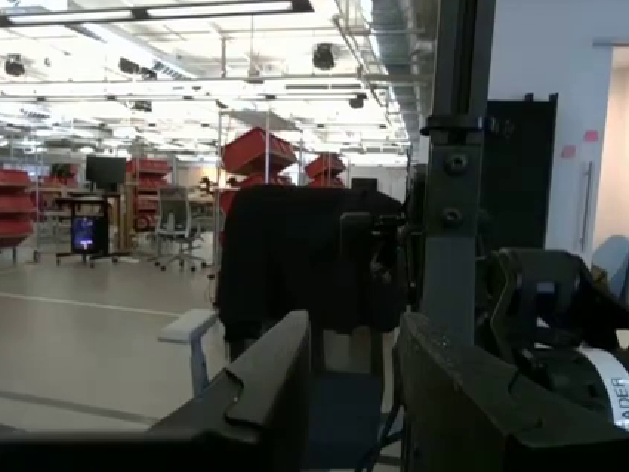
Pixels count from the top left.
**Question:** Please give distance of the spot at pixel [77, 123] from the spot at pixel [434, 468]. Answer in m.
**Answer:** 6.017 meters

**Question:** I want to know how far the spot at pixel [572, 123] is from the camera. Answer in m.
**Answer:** 3.234 meters

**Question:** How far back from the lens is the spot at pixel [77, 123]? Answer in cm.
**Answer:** 532.8 centimeters

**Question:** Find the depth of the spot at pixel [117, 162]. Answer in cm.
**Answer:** 530.3 centimeters

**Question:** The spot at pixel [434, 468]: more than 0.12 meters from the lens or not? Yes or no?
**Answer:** no

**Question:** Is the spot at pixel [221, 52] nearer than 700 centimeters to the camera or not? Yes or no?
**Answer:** yes

